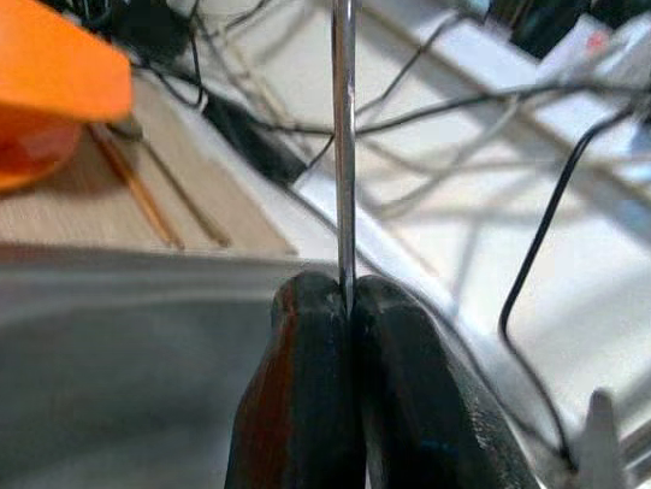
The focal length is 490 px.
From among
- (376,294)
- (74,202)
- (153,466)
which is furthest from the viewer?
(153,466)

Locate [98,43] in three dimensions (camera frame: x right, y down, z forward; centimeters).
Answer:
(-15.2, -13.4, 31.7)

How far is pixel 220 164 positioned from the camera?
48.5 cm

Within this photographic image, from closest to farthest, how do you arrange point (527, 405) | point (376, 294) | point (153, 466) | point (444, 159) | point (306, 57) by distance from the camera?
1. point (376, 294)
2. point (153, 466)
3. point (527, 405)
4. point (444, 159)
5. point (306, 57)

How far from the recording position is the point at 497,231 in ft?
1.502

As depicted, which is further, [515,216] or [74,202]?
[515,216]

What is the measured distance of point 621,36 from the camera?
0.405 m

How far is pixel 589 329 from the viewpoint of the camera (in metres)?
0.415

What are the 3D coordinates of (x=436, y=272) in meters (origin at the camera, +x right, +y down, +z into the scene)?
(0.110, 0.028, 0.487)

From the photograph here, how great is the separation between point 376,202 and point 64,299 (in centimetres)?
36.3

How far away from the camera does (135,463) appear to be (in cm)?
34.5

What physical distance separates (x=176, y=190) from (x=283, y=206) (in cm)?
14.3

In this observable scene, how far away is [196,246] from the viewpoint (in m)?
0.327

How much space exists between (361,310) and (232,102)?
0.540 metres

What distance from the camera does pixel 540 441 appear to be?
40.4 cm

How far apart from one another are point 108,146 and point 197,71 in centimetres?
30.1

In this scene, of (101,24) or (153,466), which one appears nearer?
(153,466)

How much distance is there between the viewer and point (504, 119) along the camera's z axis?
41.8 cm

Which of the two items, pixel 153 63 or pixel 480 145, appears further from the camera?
pixel 153 63

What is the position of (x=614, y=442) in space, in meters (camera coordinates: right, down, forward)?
(0.191, 0.131, 0.325)

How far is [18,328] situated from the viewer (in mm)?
201

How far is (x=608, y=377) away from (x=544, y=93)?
24.1cm

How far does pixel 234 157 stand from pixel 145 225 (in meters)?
0.241
